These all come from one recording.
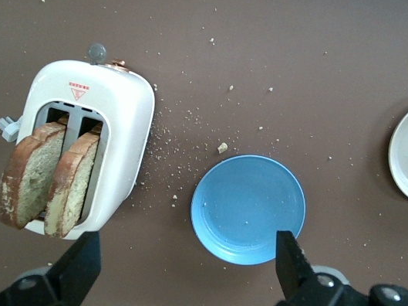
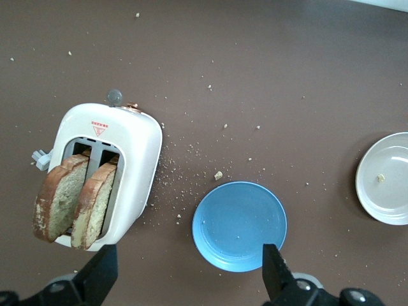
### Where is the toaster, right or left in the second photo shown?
Left.

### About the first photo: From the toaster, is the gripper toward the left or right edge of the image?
Right.

